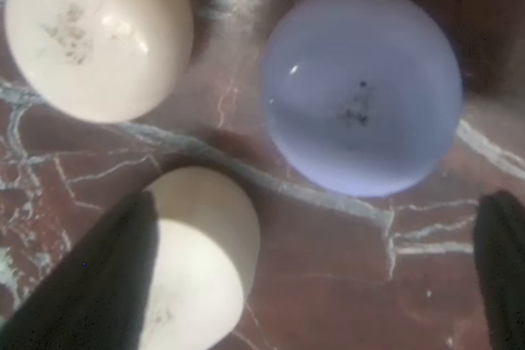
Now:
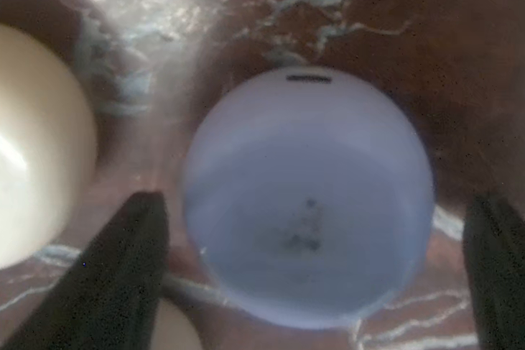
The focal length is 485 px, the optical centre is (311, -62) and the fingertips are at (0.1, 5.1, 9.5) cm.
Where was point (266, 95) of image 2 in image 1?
[332, 2]
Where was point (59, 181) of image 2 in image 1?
[168, 56]
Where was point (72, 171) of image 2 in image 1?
[177, 52]
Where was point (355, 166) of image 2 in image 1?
[400, 58]
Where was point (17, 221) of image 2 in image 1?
[136, 81]
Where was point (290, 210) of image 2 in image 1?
[346, 89]
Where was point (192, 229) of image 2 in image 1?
[267, 101]
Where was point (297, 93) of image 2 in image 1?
[357, 0]
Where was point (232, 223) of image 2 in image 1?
[299, 96]
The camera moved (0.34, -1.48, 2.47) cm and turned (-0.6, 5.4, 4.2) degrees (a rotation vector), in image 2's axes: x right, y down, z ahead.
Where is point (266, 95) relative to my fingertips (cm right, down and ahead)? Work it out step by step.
Same point in image 1: (332, 2)
Lens distortion: small
Corrected for the turn = (332, 2) rotated by (0.6, -5.4, -4.2) degrees = (291, -3)
Parallax in y = -3 - 95 = -98 px
Pixels from centre = -3 - (-62) = 59 px
Depth = (focal length * move down - pixels from centre * move ahead) / parallax = (485 * (-1.48) - 59 * 2.47) / (-98) = (-717.8 - 145.73) / (-98) = -863.53 / (-98) = 8.8 cm
Right of the camera ≈ -0.8 cm
Down from the camera ≈ 2.7 cm
Offset = (right, down, depth) - fingertips = (-0.8, 2.7, 8.8) - (0.1, 5.1, 9.5) = (-0.9, -2.4, -0.7) cm
If I closed now, would that point be between the fingertips? no
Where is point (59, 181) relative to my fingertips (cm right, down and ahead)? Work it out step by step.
Same point in image 1: (168, 56)
Lens distortion: small
Corrected for the turn = (168, 56) rotated by (0.6, -5.4, -4.2) degrees = (127, 67)
Parallax in y = 67 - 181 = -114 px
Pixels from centre = 67 - (-62) = 129 px
Depth = (focal length * move down - pixels from centre * move ahead) / parallax = (485 * (-1.48) - 129 * 2.47) / (-114) = (-717.8 - 318.63) / (-114) = -1036.43 / (-114) = 9.1 cm
Right of the camera ≈ -4.7 cm
Down from the camera ≈ 4.3 cm
Offset = (right, down, depth) - fingertips = (-4.7, 4.3, 9.1) - (0.1, 5.1, 9.5) = (-4.8, -0.8, -0.4) cm
If I closed now, would that point be between the fingertips? maybe
